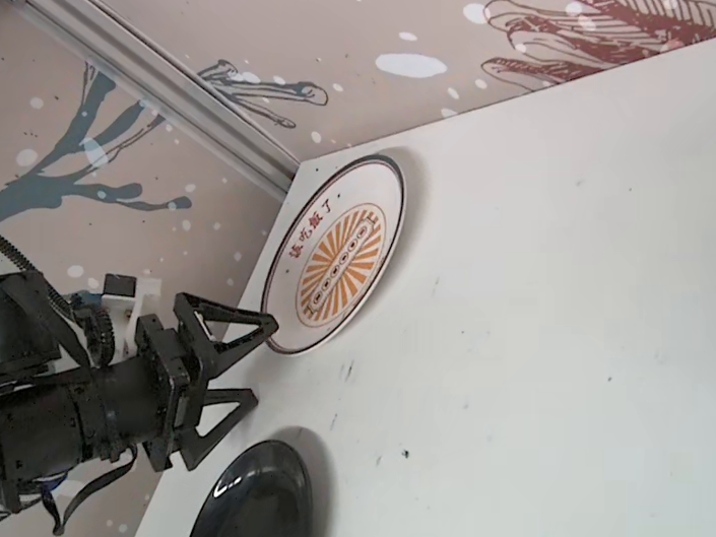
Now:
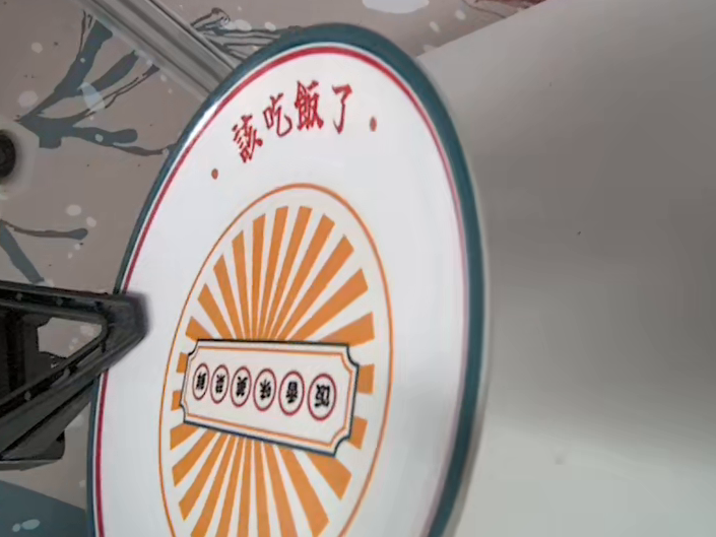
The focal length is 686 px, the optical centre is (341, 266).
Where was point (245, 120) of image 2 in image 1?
moved
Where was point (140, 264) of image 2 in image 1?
moved
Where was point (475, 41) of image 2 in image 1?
[496, 116]
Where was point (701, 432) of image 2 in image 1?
out of view
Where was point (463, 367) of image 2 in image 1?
moved
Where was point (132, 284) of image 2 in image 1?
moved
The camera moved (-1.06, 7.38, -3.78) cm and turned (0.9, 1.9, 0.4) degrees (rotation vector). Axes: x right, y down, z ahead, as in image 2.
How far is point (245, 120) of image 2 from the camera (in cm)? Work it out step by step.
Match in image 1: it moved, so can't triangulate
Depth ≈ 23.1 cm
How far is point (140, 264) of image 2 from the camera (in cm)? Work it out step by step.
Match in image 1: it moved, so can't triangulate
Depth ≈ 27.2 cm
